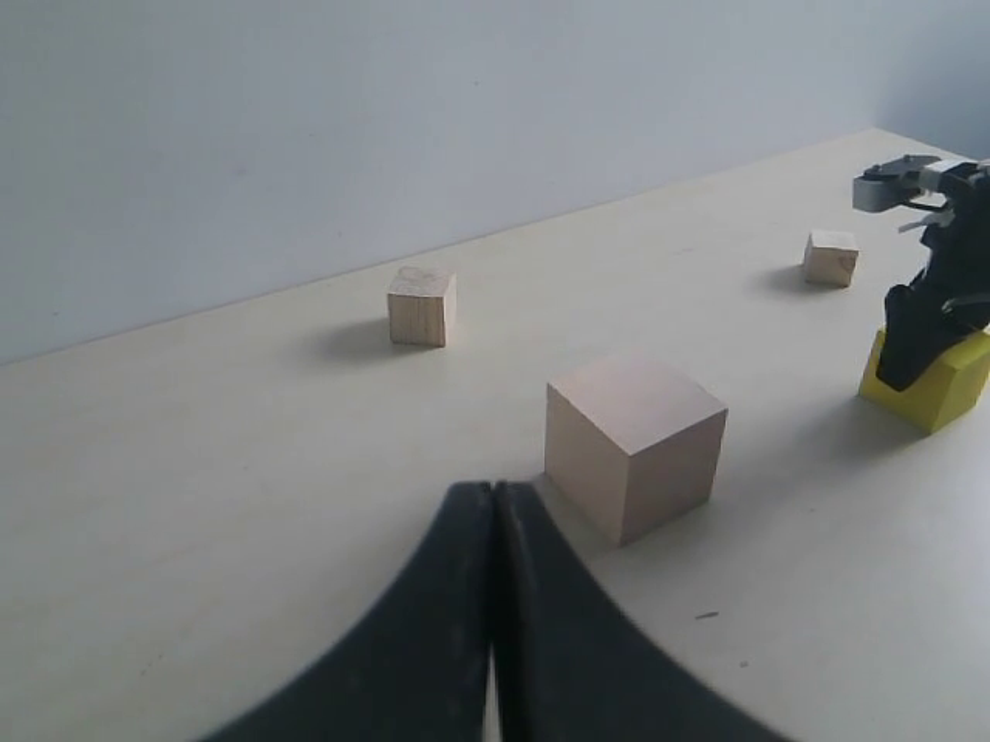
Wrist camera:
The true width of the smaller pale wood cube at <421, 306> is 58 millimeters.
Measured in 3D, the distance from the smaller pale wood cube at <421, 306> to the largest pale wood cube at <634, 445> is 262 millimeters.
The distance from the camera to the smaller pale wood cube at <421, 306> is 638 millimeters.
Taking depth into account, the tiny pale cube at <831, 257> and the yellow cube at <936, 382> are 215 millimeters apart.
